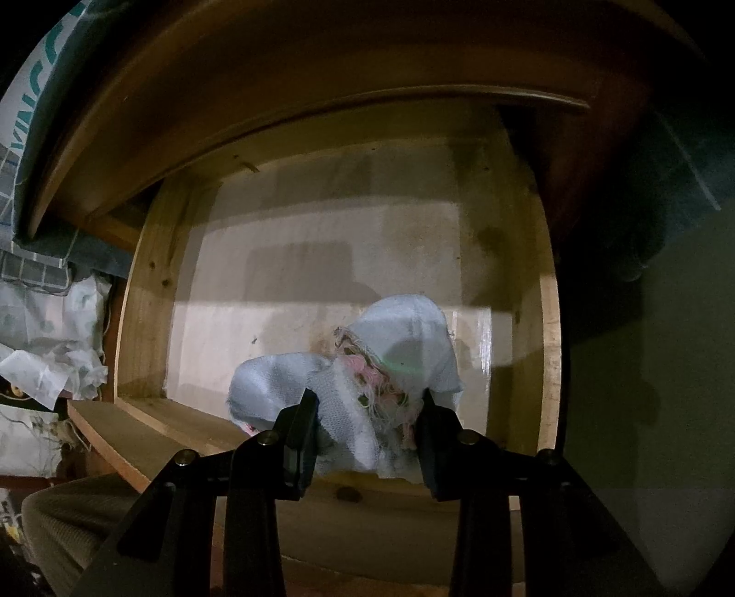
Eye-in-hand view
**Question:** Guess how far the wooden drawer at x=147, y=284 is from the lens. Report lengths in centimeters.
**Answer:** 23.7 centimeters or so.

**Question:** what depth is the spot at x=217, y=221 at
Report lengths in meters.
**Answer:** 0.281 meters from the camera.

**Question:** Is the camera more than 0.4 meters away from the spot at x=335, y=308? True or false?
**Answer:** False.

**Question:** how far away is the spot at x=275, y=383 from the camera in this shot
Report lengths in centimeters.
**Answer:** Around 12.4 centimeters.

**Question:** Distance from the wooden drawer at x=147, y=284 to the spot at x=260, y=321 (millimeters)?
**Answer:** Around 146 millimeters, point to point.

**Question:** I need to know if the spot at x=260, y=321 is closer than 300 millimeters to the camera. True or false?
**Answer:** True.

